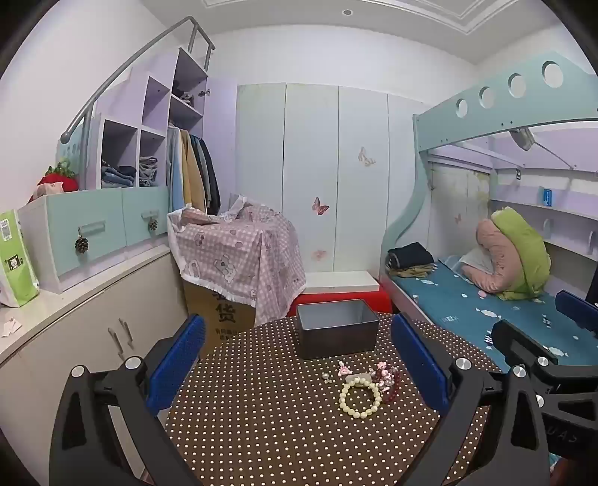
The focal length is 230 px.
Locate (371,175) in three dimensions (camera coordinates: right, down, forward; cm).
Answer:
(53.8, -56.7, 162.9)

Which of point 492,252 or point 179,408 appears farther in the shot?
point 492,252

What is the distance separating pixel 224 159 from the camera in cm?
151.6

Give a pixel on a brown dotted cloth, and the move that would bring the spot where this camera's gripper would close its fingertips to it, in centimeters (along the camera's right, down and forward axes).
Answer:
(262, 430), offset (-5.0, 20.3, 10.4)

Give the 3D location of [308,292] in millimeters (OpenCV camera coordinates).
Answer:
(58, 275, 1502)

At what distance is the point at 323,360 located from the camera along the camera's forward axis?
0.38 metres

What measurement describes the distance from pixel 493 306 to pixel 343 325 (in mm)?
1245

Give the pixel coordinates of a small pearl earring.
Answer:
(327, 378)

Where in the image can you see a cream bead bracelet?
(360, 397)

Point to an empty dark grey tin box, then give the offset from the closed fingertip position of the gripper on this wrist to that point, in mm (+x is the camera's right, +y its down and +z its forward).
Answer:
[336, 327], offset (63, 97, 247)

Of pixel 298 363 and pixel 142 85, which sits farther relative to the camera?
pixel 142 85

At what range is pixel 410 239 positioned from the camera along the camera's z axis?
1728mm

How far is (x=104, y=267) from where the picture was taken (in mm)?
624

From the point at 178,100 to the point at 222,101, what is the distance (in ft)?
1.51

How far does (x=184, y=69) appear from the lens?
1100mm

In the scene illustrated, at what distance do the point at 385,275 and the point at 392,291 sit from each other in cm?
17.7

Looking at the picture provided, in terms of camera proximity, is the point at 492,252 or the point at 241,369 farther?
the point at 492,252

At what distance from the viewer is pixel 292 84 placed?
1451 millimetres

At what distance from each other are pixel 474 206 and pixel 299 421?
7.243ft

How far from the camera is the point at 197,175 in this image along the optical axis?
121.3 cm

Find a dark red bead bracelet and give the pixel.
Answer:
(393, 385)

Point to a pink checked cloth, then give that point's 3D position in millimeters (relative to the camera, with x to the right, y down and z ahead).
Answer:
(239,251), at (-252, 2, 946)

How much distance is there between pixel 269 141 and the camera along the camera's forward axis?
5.129 ft
